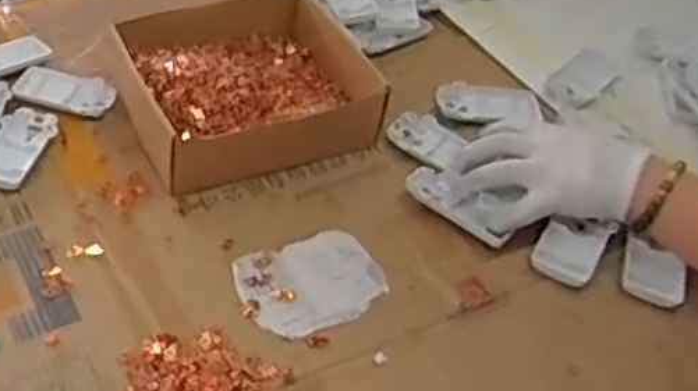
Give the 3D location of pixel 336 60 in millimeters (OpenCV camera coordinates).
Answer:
(-13, -128, 840)

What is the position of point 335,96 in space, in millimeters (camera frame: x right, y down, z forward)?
(-14, -92, 825)

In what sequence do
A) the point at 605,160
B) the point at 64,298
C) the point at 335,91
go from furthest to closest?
the point at 335,91, the point at 605,160, the point at 64,298

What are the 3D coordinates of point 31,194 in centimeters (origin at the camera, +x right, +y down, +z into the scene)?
(-26.4, 0.0, 70.5)

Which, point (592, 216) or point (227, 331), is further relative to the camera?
point (592, 216)

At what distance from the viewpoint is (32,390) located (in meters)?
0.59

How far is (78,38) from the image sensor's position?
86.0 centimetres

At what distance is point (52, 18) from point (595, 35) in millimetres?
579

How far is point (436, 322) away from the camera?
701mm

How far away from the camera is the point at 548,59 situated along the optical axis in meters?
0.95

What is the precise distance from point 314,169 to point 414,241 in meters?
0.11

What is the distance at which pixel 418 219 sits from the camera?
2.515 ft

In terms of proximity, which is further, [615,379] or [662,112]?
[662,112]

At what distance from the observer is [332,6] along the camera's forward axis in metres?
0.92

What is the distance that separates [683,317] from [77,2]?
62.7 centimetres

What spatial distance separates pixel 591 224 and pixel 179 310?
1.144 feet

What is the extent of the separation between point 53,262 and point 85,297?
0.04 meters

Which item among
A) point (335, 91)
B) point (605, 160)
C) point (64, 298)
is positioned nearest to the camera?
point (64, 298)

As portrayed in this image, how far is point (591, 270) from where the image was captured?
2.471ft

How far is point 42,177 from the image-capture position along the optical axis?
28.36 inches

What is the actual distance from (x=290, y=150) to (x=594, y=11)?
16.48 inches

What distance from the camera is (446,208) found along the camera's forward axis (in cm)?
76.7

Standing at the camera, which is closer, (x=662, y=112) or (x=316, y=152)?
(x=316, y=152)
